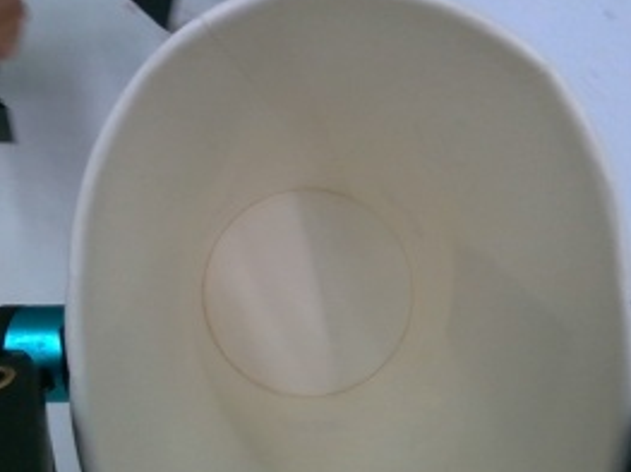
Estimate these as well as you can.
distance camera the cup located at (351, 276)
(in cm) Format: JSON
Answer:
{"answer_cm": 11.8}
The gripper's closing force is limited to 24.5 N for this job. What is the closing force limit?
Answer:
24.5 N
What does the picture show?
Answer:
A close view down into an empty off-white paper cup on a pale surface, with a shiny teal and black part at the left edge.
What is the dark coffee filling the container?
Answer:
There is no coffee in it; the container is empty.
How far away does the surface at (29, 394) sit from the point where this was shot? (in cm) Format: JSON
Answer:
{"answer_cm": 5.9}
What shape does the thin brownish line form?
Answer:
Circle
